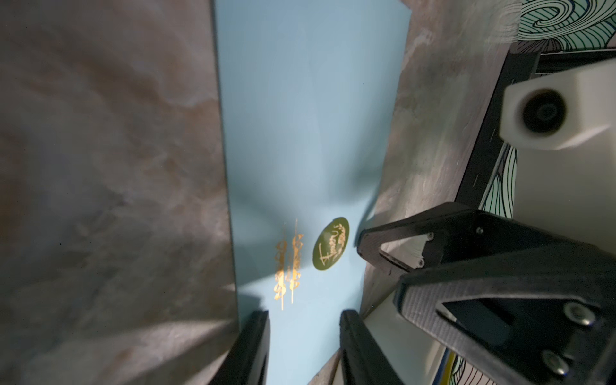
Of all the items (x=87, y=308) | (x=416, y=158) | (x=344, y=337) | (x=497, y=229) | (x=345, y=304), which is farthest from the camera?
(x=416, y=158)

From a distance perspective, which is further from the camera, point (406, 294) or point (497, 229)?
point (497, 229)

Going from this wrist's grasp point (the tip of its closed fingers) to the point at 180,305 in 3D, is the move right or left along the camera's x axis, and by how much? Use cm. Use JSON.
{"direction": "left", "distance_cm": 3.9}

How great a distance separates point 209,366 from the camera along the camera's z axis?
3.32 inches

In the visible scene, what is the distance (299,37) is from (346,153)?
0.053 meters

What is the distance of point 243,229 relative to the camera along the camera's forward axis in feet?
0.252

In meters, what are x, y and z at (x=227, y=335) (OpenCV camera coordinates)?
(-0.030, 0.052, 0.087)

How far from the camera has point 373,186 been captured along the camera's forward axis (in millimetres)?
144

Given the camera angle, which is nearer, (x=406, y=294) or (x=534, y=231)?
(x=406, y=294)

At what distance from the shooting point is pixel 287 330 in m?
0.119

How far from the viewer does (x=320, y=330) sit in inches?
5.91

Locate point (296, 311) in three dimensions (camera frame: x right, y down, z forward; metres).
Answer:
(-0.004, 0.060, 0.120)

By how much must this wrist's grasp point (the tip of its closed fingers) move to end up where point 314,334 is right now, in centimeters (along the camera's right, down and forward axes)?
(0.7, 3.7, 5.0)

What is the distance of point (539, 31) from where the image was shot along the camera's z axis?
17.83 inches

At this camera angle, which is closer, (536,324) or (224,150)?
(224,150)

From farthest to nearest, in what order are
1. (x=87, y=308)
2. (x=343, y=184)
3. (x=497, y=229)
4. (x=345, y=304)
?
1. (x=345, y=304)
2. (x=497, y=229)
3. (x=343, y=184)
4. (x=87, y=308)

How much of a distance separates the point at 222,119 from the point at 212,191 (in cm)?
2.0

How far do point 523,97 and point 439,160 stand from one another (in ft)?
0.461

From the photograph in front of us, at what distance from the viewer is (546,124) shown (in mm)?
115

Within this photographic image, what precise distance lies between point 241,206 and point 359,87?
0.241 feet

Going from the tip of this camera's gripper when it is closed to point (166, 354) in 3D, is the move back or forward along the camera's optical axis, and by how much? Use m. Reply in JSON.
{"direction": "back", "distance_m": 0.027}

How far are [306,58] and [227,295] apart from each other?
8.4cm

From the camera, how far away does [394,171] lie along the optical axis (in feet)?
0.535

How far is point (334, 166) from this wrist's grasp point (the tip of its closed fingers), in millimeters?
66

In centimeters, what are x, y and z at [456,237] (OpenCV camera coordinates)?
(10.7, 2.7, 15.2)

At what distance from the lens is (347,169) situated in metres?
0.113

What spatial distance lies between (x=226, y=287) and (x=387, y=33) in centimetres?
12.7
